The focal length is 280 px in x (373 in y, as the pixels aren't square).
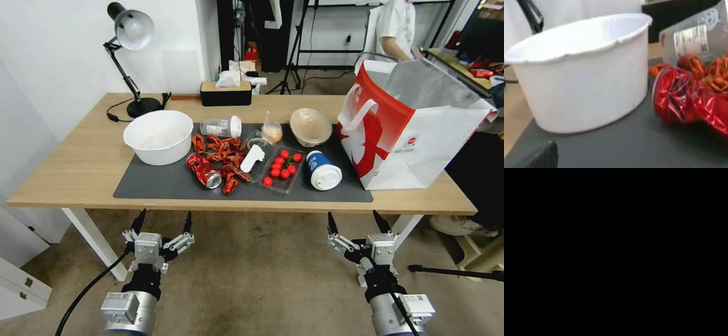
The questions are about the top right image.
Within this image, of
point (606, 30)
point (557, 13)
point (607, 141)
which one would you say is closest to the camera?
point (607, 141)

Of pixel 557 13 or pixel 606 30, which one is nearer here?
pixel 606 30

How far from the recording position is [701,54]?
0.482 m

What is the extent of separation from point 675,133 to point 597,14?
517mm

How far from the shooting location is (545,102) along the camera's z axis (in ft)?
1.256

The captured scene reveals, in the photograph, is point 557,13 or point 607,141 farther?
point 557,13

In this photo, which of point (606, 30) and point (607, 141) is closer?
point (607, 141)

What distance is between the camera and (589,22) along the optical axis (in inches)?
21.69

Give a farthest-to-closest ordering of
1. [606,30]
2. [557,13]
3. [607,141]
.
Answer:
[557,13] > [606,30] > [607,141]

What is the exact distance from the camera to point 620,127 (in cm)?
38.0

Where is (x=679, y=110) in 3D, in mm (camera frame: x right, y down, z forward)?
(76, 24, 325)

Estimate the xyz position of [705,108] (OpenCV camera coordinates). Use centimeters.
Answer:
(9.2, 1.9, 27.9)

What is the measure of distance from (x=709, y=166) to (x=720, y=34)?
0.244 m

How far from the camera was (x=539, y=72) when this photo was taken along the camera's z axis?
364 millimetres

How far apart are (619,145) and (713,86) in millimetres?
141

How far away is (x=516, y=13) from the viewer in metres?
0.864

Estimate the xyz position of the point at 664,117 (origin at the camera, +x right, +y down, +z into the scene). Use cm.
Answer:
(6.1, 3.2, 34.5)

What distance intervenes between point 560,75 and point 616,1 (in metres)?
0.459

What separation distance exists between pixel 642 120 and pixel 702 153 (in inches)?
4.34

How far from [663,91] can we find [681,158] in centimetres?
7.3

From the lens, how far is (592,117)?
38.2 cm

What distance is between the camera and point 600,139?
0.366 meters

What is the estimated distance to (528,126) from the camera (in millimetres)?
451
